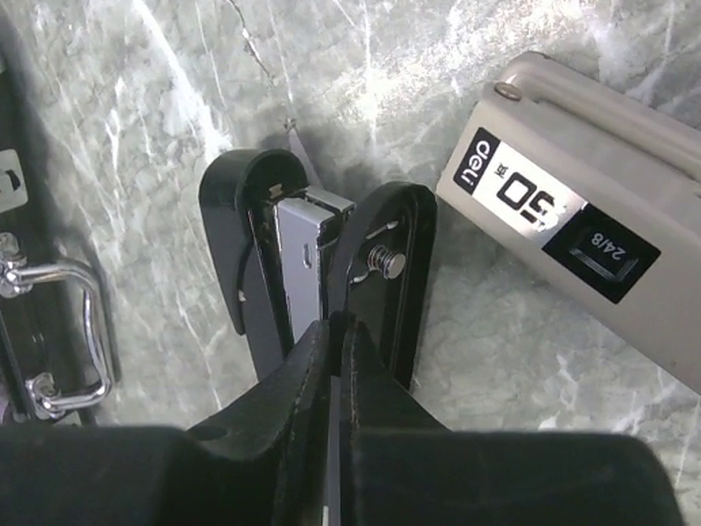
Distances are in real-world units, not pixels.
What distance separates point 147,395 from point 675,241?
291 millimetres

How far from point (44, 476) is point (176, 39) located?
0.566 ft

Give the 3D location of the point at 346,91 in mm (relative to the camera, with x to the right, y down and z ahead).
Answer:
(-1, -49, 152)

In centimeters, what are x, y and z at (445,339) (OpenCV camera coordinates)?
(3.1, 2.5, 17.4)

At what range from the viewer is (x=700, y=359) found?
0.088 meters

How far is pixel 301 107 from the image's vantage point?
16.3 centimetres

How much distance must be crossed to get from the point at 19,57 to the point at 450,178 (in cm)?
20.9

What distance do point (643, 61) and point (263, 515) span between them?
114mm

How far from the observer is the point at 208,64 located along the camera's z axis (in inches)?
6.85

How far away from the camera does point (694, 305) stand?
0.281 ft

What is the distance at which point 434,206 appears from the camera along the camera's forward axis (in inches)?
5.84

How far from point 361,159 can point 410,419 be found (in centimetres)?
9.7

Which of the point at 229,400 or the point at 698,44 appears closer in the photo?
the point at 698,44

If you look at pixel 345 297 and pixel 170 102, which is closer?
pixel 345 297

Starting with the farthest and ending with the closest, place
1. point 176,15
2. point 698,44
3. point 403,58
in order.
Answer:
point 176,15
point 403,58
point 698,44

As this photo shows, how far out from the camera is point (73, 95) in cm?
21.7

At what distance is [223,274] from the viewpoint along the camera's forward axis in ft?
0.572

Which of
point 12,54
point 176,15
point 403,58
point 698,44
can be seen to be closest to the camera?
point 698,44

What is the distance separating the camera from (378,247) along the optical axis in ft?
0.460

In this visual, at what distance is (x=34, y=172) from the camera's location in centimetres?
25.6

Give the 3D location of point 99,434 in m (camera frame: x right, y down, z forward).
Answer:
(-0.016, 0.011, 0.034)

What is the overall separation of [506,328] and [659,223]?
7.9 cm

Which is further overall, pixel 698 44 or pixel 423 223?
pixel 423 223
